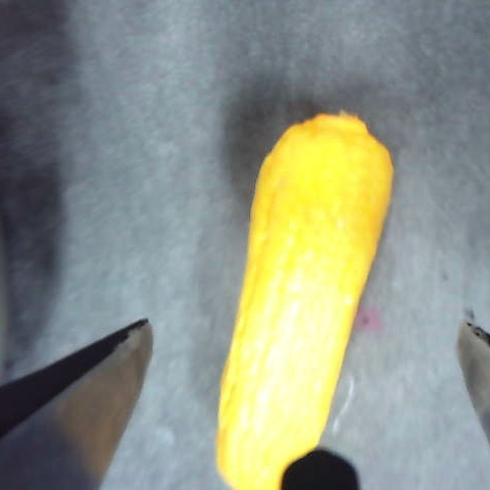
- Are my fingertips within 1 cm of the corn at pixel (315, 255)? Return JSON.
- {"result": false}
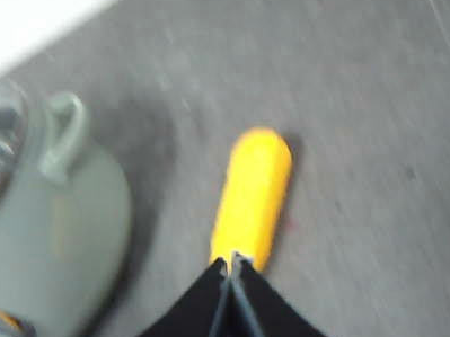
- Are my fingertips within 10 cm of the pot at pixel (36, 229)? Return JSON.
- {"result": false}
